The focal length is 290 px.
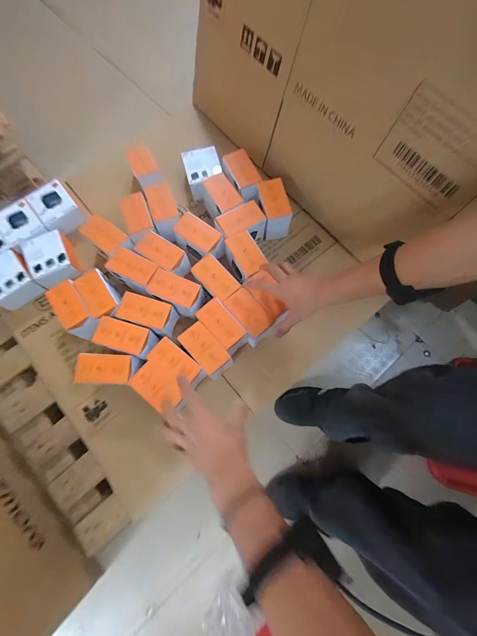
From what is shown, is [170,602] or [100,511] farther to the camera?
[170,602]

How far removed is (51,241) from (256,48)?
69.8cm

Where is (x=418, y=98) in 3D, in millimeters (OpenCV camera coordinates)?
(320, -388, 539)

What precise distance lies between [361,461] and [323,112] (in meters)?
0.854

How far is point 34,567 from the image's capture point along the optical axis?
0.593 m

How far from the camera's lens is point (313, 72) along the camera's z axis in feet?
3.538

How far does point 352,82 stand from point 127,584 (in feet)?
5.584

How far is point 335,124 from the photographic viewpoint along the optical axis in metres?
0.677

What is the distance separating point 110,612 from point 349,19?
5.499 feet

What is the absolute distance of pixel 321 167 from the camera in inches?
30.02

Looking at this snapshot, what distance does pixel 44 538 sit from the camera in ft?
2.162

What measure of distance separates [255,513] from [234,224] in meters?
0.628

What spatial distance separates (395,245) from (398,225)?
0.316 meters

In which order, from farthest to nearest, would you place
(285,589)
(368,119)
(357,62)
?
(368,119)
(357,62)
(285,589)

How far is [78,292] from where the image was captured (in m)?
0.690

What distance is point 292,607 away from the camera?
0.754 ft

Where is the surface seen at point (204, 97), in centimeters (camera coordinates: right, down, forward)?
(-10.6, -68.3, 94.6)

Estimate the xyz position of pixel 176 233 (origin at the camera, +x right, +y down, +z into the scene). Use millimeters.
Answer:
(-161, -216, 769)

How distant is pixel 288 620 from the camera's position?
8.97 inches

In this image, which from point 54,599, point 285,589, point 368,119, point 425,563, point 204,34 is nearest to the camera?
point 285,589

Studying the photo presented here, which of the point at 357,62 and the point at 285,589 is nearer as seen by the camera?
the point at 285,589

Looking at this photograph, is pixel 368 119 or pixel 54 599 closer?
pixel 54 599

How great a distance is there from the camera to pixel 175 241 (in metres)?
0.793
